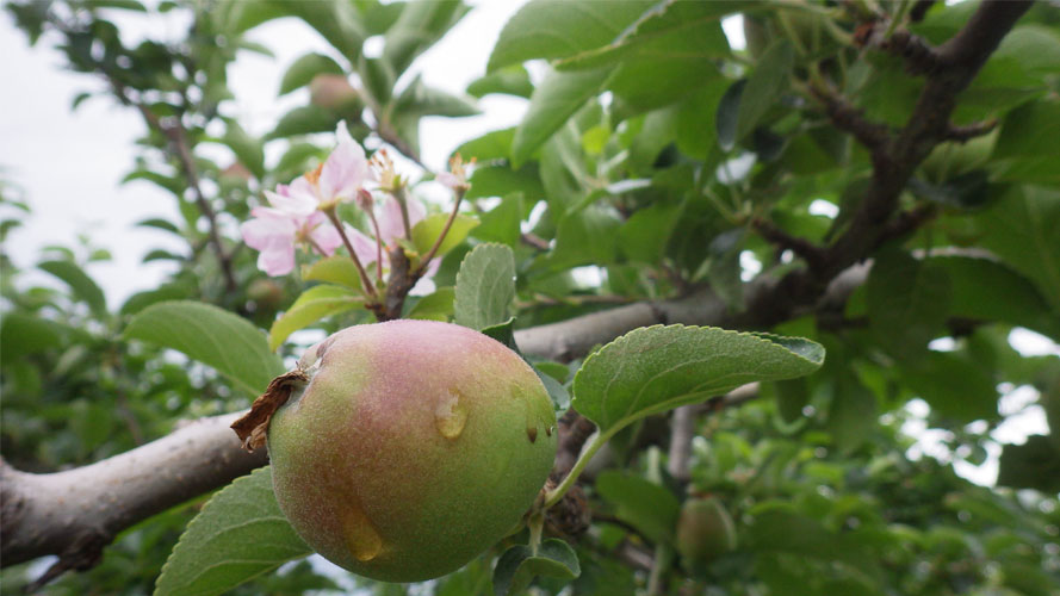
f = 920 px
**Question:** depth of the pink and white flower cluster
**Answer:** 22.1 cm

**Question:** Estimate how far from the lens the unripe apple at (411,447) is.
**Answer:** 15.6 cm

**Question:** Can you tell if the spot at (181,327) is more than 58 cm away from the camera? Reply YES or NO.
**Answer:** NO

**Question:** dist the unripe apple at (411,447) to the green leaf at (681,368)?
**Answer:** 5.5 cm

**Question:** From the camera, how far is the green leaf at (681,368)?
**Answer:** 17.7 cm

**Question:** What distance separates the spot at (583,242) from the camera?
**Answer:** 32.6 cm

